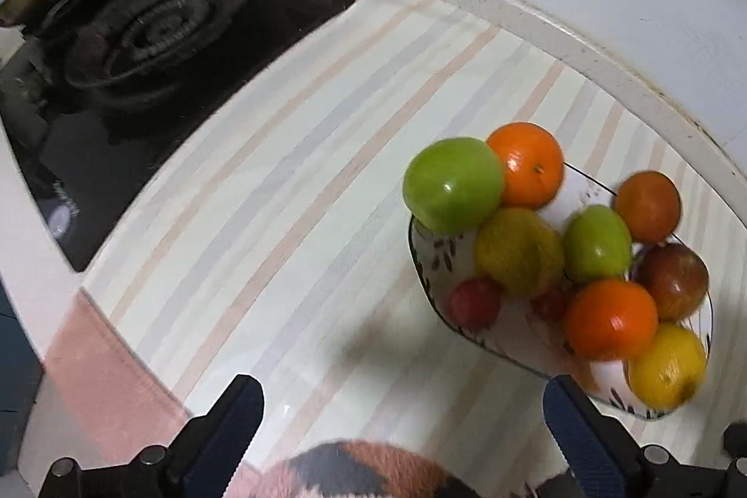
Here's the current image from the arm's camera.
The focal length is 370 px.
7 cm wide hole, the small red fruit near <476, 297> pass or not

Yes

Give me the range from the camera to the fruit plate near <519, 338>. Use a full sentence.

From the lens, the fruit plate near <519, 338> is about 22.8 cm away.

